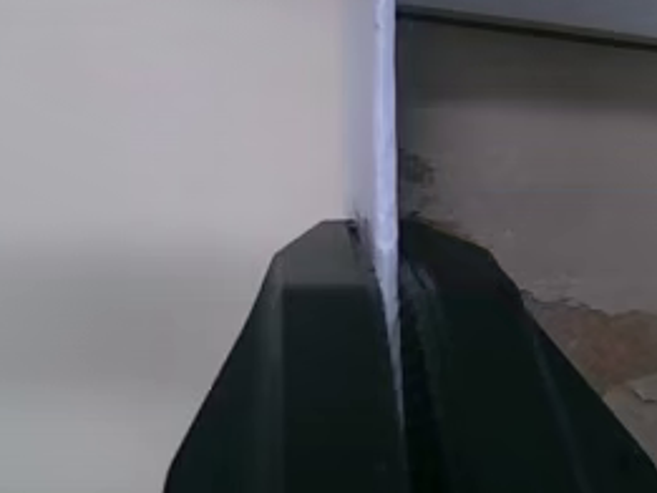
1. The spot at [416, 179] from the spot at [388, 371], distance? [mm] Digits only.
42
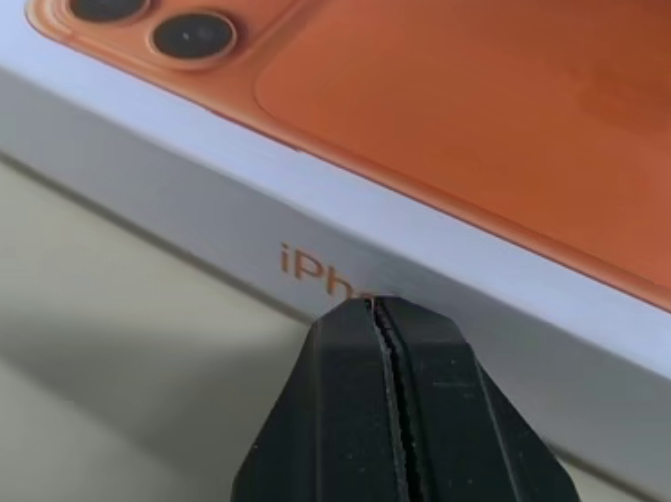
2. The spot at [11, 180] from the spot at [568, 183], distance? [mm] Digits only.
100
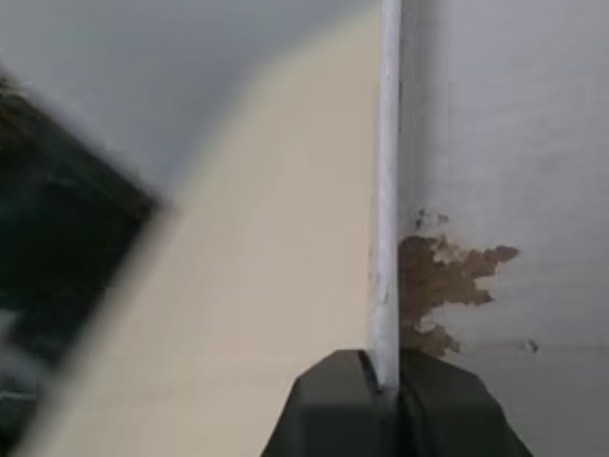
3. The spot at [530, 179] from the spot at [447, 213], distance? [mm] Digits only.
13
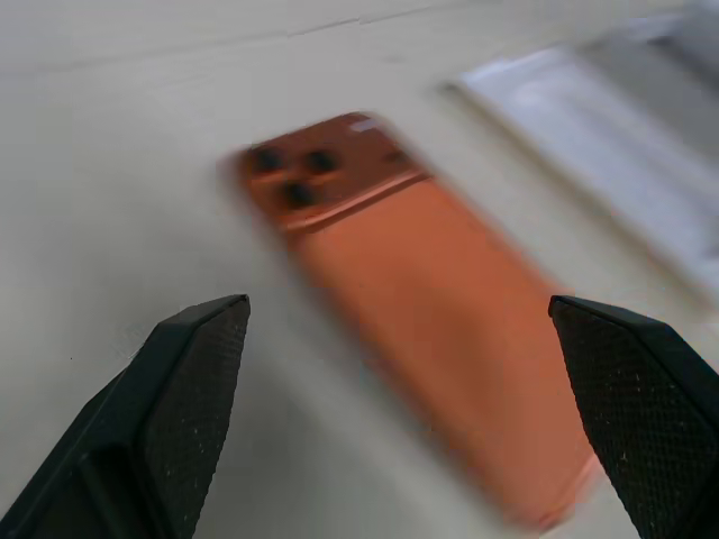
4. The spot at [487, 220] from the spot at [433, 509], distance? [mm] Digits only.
116
